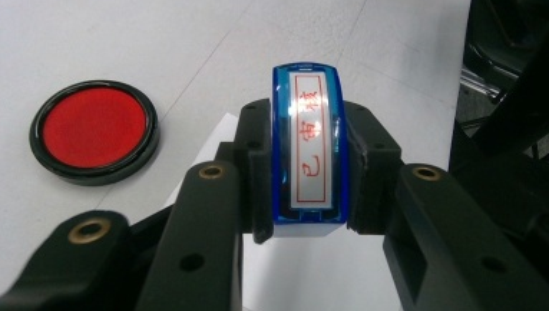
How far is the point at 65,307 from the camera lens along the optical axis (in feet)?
0.149

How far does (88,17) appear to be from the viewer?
238 millimetres

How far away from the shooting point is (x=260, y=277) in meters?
0.173

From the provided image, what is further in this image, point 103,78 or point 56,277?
point 103,78

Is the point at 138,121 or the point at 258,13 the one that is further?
the point at 258,13

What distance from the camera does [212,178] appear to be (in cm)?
7.7

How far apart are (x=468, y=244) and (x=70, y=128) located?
0.665ft

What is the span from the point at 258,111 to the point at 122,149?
0.113 m

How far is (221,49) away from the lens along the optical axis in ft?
0.804

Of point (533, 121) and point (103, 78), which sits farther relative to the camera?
point (533, 121)

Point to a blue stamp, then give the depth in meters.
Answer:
(310, 152), 0.095 meters

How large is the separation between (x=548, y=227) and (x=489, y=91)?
4.430 ft

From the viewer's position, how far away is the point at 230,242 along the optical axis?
58 mm

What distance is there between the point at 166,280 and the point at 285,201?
0.051 meters

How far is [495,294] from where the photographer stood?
4.6 centimetres

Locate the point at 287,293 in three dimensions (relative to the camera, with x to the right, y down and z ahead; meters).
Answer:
(0.007, 0.076, 0.172)

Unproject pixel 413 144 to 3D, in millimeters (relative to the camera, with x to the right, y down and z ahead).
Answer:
(106, -9, 234)

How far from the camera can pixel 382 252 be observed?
0.191 meters
